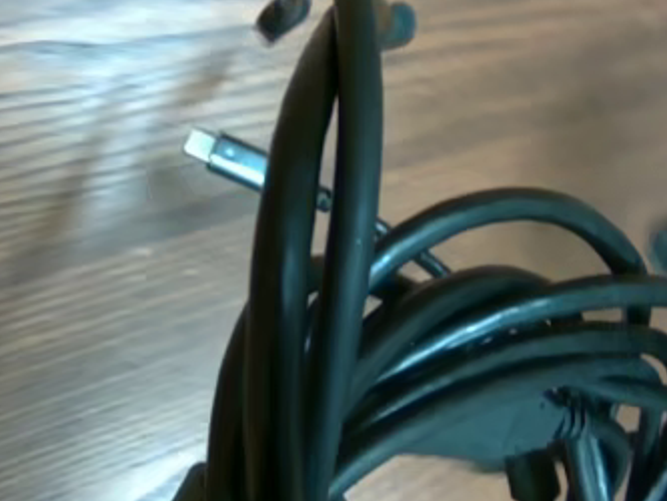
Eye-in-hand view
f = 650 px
measured depth of the spot at (213, 485): 0.079m
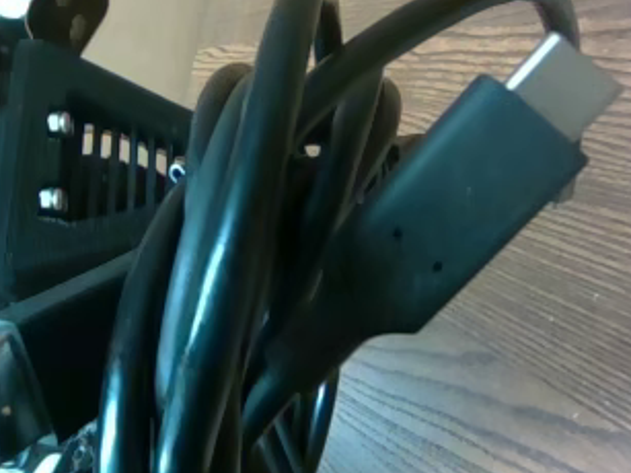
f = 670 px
measured depth of the spot at (582, 264): 0.313m
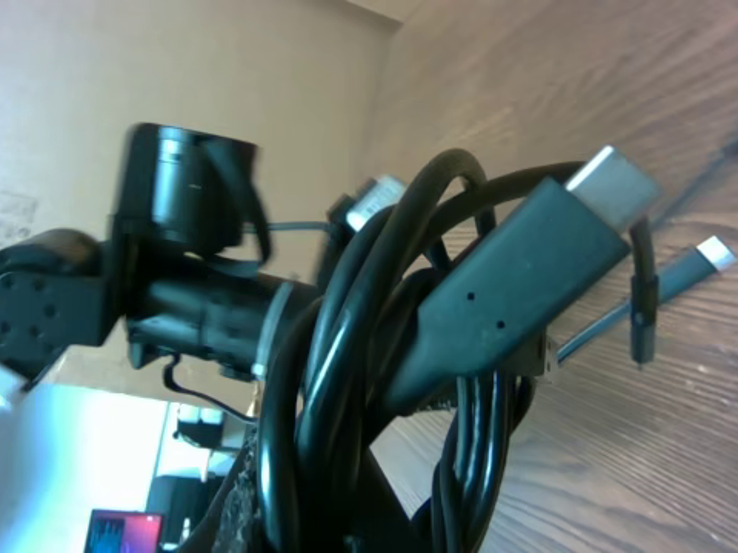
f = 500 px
measured depth of the spot at (688, 324): 0.289m
